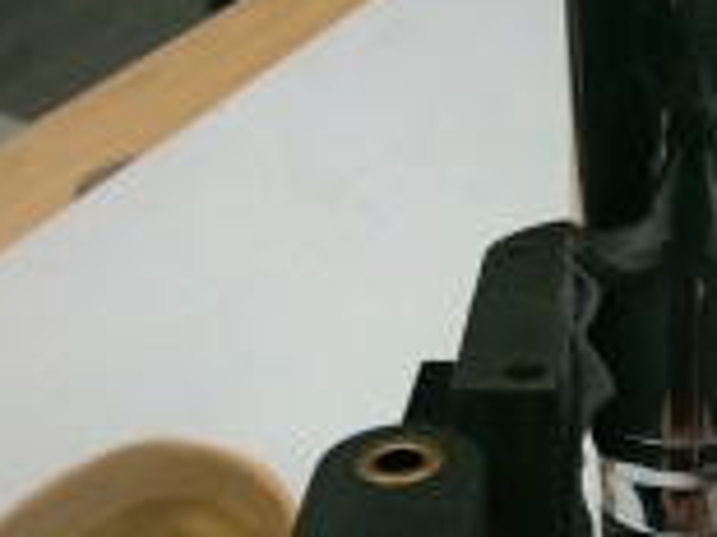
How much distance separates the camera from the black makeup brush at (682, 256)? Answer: 9 cm
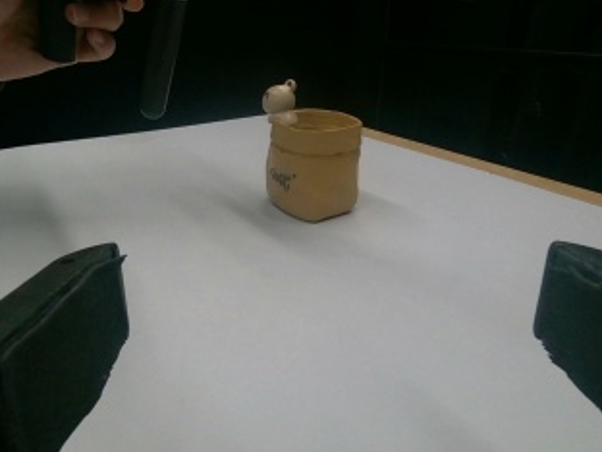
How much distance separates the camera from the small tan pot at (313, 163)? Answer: 32 cm
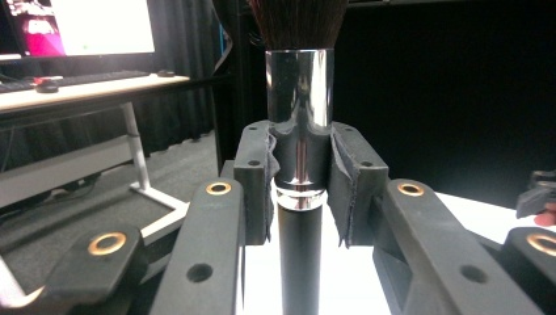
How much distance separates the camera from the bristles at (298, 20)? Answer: 8 cm
